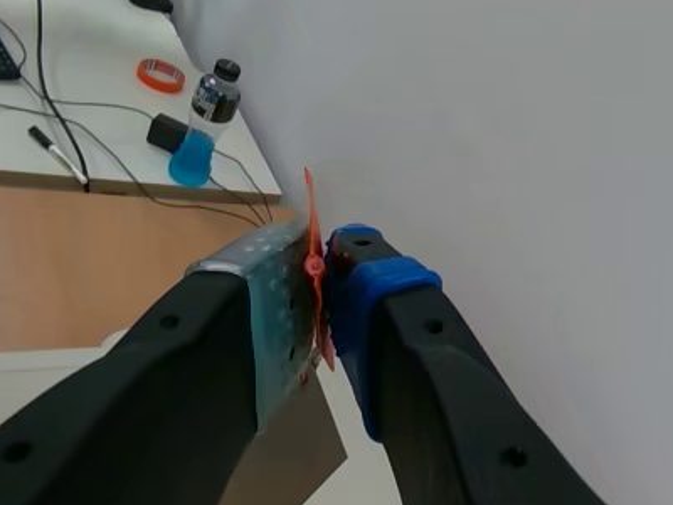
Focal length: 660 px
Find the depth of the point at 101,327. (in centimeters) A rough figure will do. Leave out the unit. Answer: 86
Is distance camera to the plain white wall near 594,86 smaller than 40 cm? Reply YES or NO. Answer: NO
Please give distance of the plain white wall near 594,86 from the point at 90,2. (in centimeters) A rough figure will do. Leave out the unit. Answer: 116
